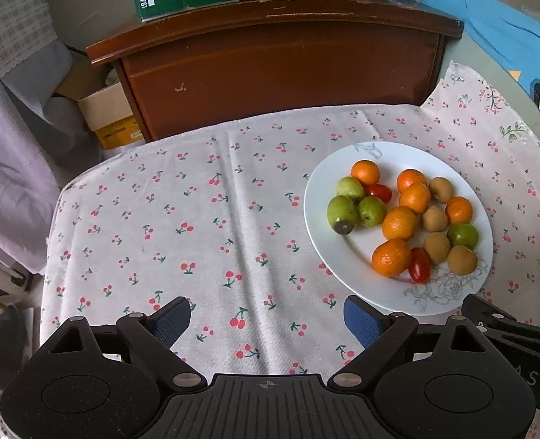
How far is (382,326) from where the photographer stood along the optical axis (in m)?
0.09

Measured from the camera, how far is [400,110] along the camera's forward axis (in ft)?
1.16

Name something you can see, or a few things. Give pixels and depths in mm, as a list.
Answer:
- cherry-print cotton tablecloth (202, 237): 254 mm

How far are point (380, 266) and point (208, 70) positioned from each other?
28.4 centimetres

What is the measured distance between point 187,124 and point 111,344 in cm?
32.3

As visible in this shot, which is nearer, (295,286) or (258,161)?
(295,286)

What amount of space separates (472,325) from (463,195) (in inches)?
9.29

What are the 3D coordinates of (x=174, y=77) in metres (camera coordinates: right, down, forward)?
(-0.115, -0.174, 0.286)

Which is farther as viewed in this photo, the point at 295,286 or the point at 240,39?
the point at 240,39

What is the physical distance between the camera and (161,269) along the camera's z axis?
0.24 m

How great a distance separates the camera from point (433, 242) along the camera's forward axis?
0.20 metres

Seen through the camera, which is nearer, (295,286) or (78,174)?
(295,286)

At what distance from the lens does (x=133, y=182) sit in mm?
306

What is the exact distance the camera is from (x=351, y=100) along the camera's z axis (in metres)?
0.36

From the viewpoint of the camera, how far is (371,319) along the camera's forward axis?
102 millimetres

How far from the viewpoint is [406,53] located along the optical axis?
0.981 feet

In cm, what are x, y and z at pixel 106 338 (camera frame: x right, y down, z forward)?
(-5.8, 4.1, 7.8)

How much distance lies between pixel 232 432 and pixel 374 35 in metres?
0.39
